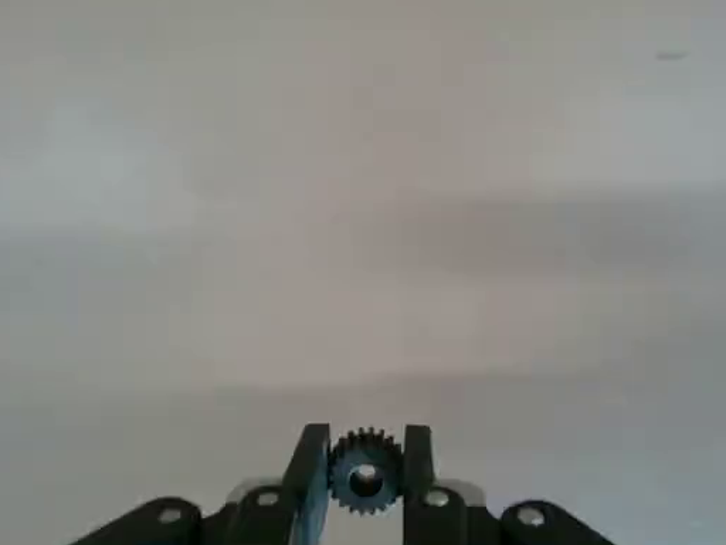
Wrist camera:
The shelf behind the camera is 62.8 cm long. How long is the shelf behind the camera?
62.8 cm

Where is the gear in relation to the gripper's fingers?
The gear is between the two gripper fingers.

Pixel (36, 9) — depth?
About 208 millimeters from the camera.

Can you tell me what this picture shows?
A black two-fingered gripper holds a small dark gear in front of a plain, pale, blurry surface.

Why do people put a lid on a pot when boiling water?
A lid traps heat, so the water boils faster.

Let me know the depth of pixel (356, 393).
About 223 millimeters.

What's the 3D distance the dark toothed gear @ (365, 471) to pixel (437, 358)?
83 millimeters or so.

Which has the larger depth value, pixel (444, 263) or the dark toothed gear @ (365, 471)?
Pixel (444, 263) is farther.

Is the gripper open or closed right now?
Closed on an object

